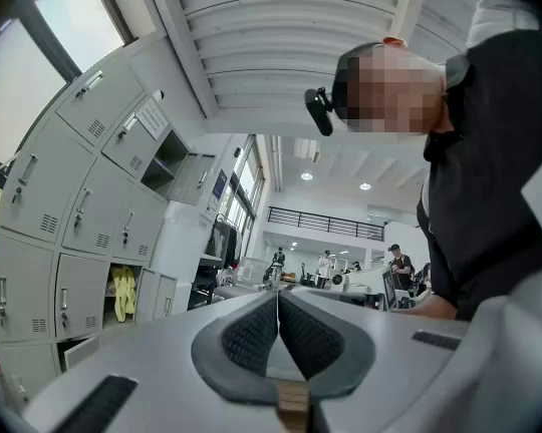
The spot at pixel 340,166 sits 17.7 feet from the camera.
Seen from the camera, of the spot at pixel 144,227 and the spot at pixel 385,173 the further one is the spot at pixel 385,173.
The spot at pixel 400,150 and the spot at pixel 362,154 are 12.1 feet apart.
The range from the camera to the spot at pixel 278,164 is 18.3 feet.
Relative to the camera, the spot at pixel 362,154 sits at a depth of 14.7 feet.
